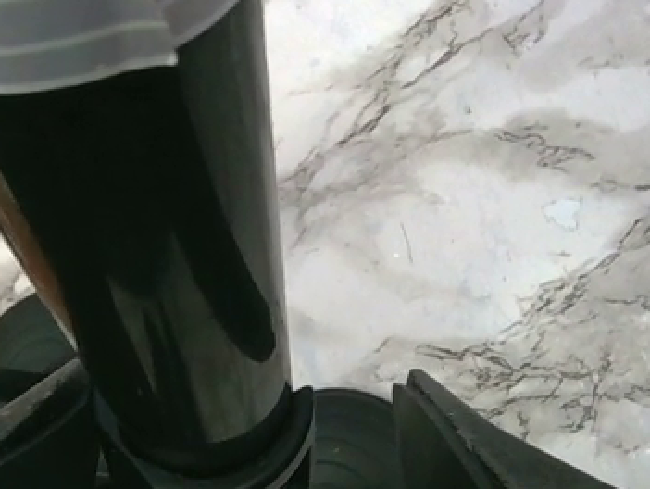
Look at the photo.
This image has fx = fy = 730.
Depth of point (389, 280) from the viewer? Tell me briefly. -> Maybe 336 millimetres.
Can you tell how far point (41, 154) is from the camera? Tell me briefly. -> Estimated at 75 millimetres.
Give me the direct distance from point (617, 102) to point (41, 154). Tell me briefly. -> Close to 301 millimetres.
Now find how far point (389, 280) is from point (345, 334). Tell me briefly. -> I'd say 32 millimetres.
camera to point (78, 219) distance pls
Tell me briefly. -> 82 millimetres or so.
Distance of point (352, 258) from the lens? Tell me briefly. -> Estimated at 344 millimetres.
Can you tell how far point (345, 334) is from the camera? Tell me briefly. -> It's roughly 335 millimetres from the lens.
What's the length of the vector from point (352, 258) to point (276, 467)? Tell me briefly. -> Best guess: 209 millimetres.
